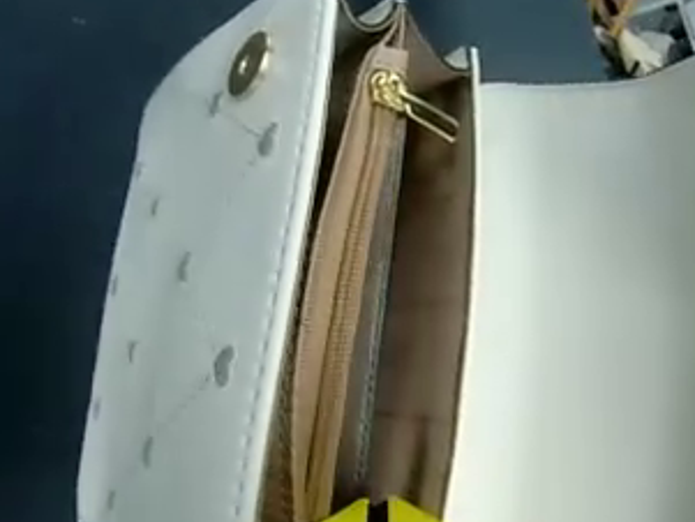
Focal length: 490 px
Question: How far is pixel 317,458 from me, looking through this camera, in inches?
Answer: 3.6 inches

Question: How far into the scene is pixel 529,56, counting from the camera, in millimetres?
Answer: 409 millimetres

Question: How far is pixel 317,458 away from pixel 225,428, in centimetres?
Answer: 2.0 centimetres

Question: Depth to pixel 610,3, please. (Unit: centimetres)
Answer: 272.9 centimetres

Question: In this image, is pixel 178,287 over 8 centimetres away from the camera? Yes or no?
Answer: Yes

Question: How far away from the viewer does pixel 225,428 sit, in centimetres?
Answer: 8.8 centimetres

